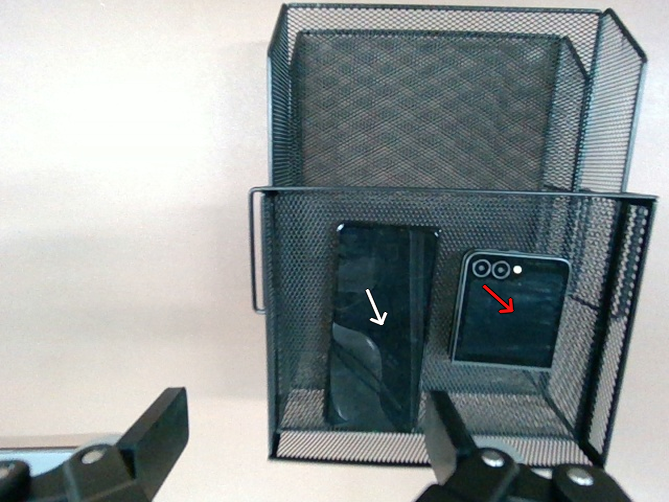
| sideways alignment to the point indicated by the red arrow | right by 134 millimetres |
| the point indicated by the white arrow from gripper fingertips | 131 millimetres |
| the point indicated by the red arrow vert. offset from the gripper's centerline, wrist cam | up by 6 millimetres |
